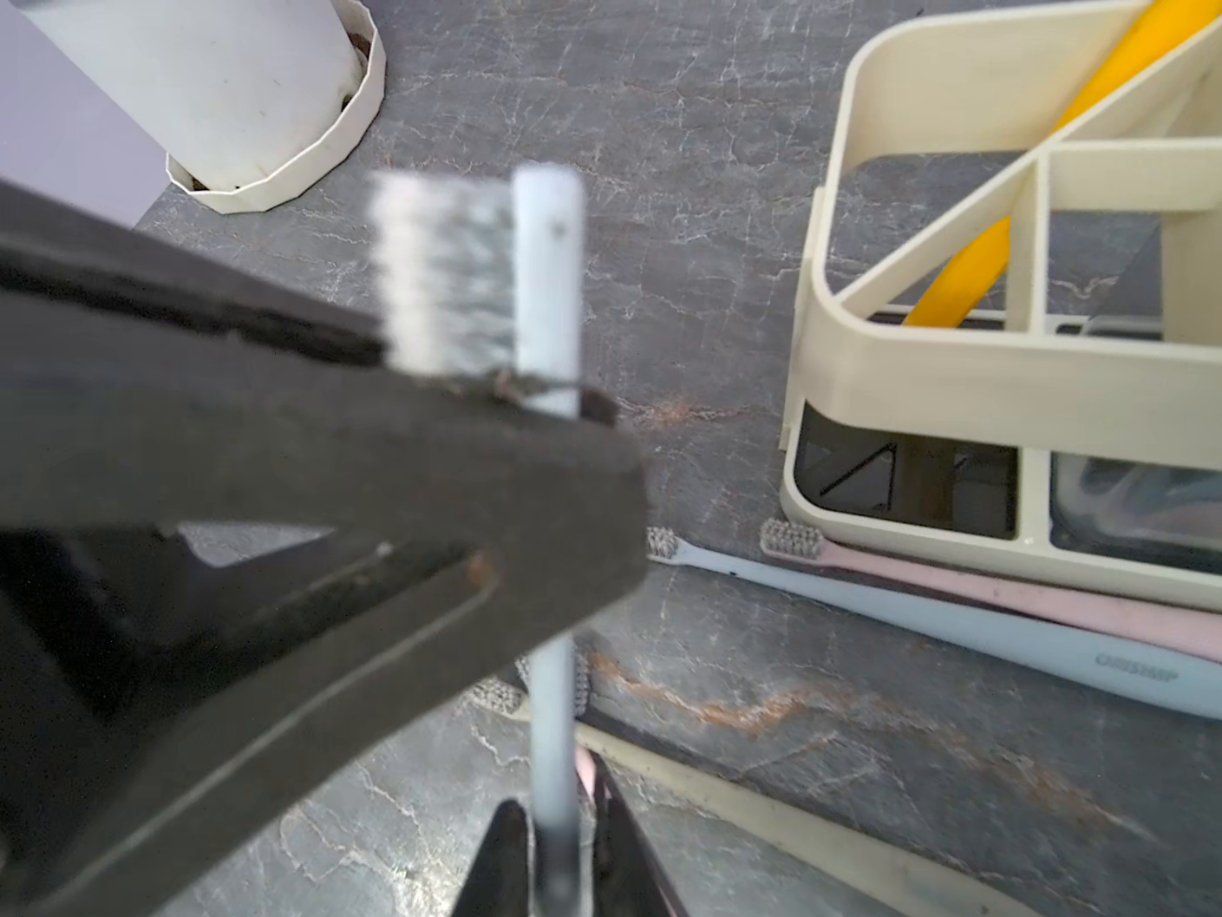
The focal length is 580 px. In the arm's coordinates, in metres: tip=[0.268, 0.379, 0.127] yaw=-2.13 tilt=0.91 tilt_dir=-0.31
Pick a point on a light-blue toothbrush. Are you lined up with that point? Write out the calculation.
Light-blue toothbrush: pixel (1135, 670)
Spot straight below the gripper: (556, 839)
Offset right in the image ≈ 0.137 m
Offset up in the image ≈ 0.035 m
Image right, in the arm's axes = (cos(yaw), sin(yaw)) = (cos(-2.13), sin(-2.13)) = (-0.531, -0.848)
Image up, in the arm's axes = (-sin(yaw), cos(yaw)) = (0.848, -0.531)
Move = offset right × image right + offset up × image up = 0.137 × (-0.531, -0.848) + 0.035 × (0.848, -0.531) = (-0.043, -0.135) m
Goal = tip + move = (0.268, 0.379) + (-0.043, -0.135) = (0.225, 0.244) m
Distance to move = √((-0.043)² + (-0.135)²) = 0.142 m
Lined up (within 0.02 m)? 0.142 ≥ 0.02, so no
